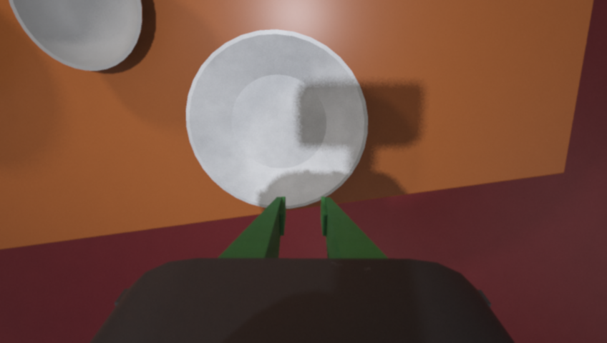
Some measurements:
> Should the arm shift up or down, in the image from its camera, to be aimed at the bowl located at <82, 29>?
up
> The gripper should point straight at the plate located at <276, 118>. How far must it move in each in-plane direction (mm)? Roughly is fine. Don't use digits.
left: twenty-four millimetres; up: twelve millimetres
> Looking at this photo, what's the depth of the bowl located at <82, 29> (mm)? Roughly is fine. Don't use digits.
two hundred forty-five millimetres
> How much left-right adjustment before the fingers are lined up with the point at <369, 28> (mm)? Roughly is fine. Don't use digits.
right: fifty-four millimetres
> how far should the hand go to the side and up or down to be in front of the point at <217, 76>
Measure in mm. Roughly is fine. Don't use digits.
left: seventy millimetres; up: fifty millimetres
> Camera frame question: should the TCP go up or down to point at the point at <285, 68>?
up
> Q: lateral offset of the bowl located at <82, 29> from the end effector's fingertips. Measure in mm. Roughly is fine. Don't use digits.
left: one hundred eighty-three millimetres
